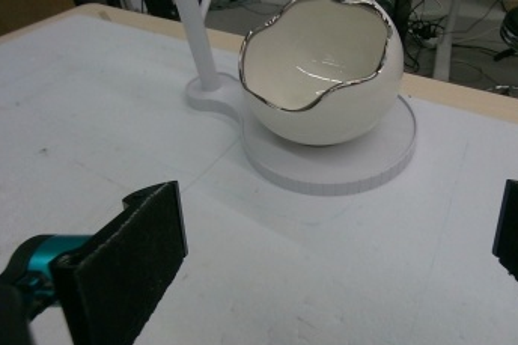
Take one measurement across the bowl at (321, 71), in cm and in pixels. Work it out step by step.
Physical size ≈ 12.7 cm
Opposite edges: (240, 73), (401, 73)
Size in the image = 401 − 240 = 161 px
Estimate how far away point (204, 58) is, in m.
0.333
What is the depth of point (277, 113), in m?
0.239
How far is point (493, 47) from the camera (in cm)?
170.0
